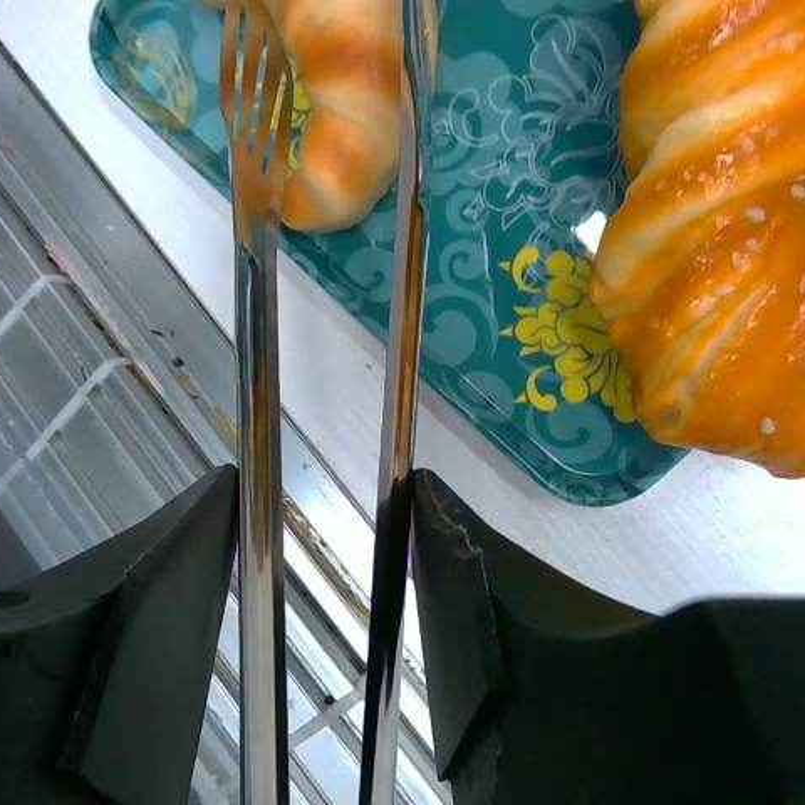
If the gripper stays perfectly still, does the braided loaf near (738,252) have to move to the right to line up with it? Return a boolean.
false
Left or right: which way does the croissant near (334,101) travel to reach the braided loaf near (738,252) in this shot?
right
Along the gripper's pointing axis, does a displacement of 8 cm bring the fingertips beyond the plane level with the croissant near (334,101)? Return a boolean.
false
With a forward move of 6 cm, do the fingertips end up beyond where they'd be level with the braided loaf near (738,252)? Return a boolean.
true
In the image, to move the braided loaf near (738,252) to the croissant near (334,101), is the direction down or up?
up
